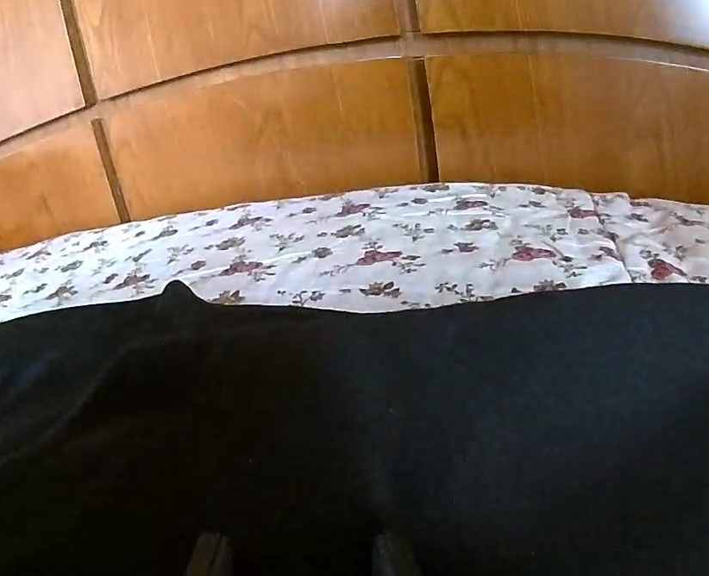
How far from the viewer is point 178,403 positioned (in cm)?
18.7

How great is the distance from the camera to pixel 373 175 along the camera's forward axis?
56.1 cm

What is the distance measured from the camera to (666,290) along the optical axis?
216 mm

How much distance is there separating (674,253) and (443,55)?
0.29m

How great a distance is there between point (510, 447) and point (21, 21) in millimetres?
758

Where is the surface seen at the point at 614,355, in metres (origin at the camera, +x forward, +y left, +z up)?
(0.181, -0.097, -0.021)

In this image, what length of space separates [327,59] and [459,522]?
494mm

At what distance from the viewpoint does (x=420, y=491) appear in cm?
14.0

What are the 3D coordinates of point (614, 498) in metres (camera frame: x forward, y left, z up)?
(0.130, -0.076, -0.055)

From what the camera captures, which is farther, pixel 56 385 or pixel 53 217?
pixel 53 217

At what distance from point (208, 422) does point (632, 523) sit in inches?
5.56

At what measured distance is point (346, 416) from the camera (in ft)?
0.55

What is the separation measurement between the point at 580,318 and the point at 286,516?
5.39 inches

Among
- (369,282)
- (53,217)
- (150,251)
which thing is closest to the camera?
(369,282)

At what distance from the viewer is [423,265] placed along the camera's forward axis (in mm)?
336

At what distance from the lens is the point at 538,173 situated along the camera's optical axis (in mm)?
514

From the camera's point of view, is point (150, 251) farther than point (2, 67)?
No

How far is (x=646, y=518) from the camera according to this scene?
122 millimetres

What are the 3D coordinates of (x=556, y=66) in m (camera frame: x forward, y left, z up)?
(0.464, -0.197, 0.224)

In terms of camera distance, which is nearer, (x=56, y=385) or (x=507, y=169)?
(x=56, y=385)

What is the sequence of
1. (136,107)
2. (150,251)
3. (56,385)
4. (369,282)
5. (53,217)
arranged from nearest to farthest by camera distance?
(56,385)
(369,282)
(150,251)
(136,107)
(53,217)

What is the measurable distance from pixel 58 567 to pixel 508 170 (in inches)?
20.07

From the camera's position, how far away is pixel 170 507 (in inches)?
5.68
